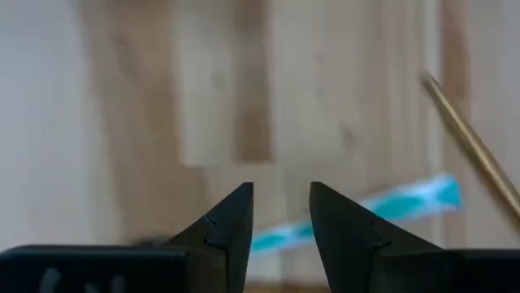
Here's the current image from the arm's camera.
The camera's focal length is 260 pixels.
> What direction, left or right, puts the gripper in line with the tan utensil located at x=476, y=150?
Right!
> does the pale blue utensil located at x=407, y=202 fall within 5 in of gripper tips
yes
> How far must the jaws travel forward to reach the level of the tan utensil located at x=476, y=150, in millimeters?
30 mm from the fingertips.
